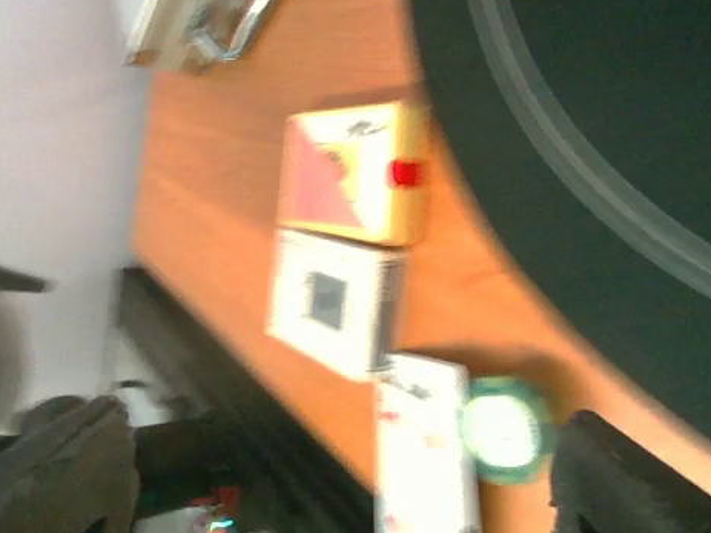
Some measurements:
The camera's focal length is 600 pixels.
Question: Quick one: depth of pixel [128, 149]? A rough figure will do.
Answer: 64 cm

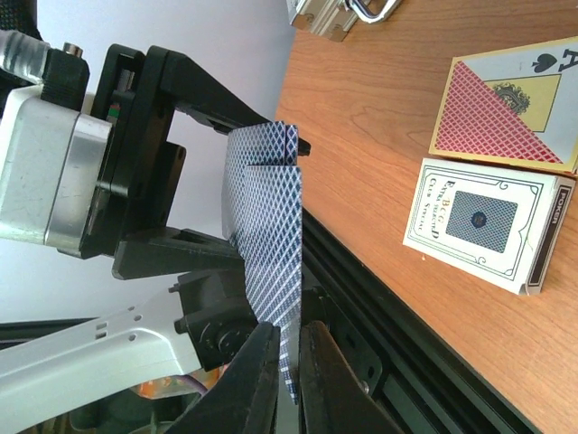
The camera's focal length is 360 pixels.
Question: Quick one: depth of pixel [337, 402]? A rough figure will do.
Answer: 6 cm

